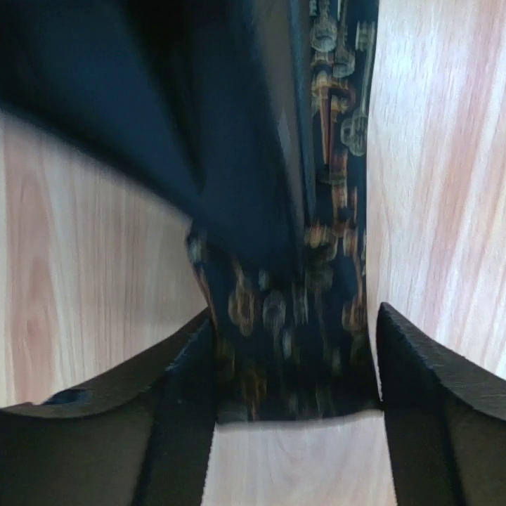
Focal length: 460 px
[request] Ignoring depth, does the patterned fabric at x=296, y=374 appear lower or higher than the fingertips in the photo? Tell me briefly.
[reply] In the photo, the patterned fabric at x=296, y=374 appears lower than the fingertips.
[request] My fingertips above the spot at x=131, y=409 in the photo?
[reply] Yes.
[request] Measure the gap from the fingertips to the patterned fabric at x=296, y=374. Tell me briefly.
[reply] Roughly 0.023 meters.
